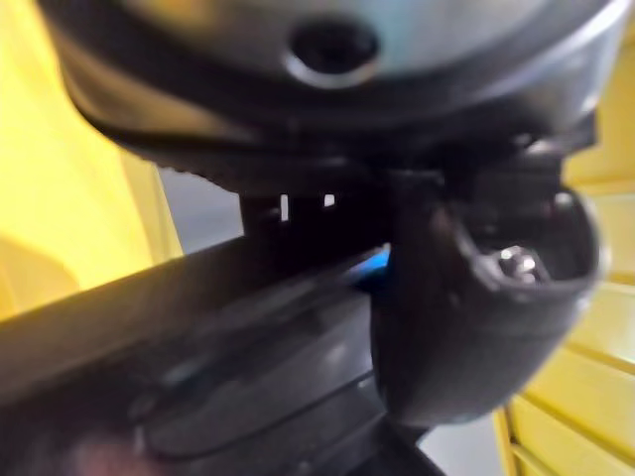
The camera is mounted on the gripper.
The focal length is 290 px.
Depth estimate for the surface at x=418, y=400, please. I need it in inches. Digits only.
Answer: 3
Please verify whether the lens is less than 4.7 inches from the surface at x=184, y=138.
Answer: Yes.
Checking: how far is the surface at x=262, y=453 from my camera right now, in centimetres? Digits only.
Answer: 9
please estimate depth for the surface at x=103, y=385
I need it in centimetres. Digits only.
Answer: 6
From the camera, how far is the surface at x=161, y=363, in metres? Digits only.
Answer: 0.07
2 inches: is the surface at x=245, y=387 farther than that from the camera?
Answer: Yes.
